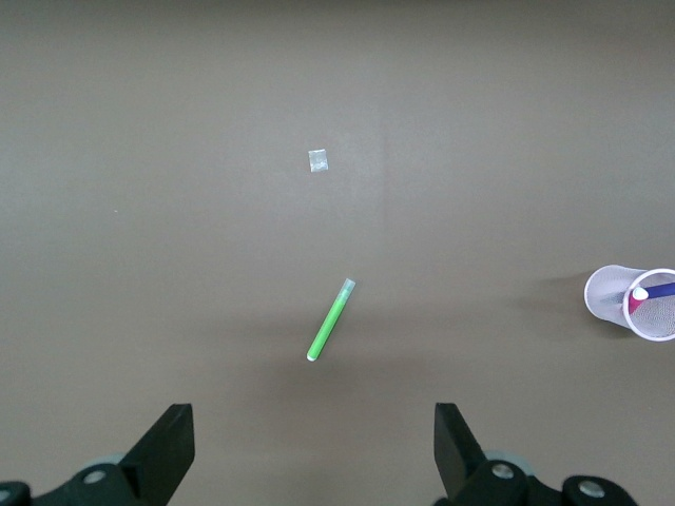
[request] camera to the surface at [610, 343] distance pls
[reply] 58.9 cm
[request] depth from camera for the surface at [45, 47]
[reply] 56.2 cm
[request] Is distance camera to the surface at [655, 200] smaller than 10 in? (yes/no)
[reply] No
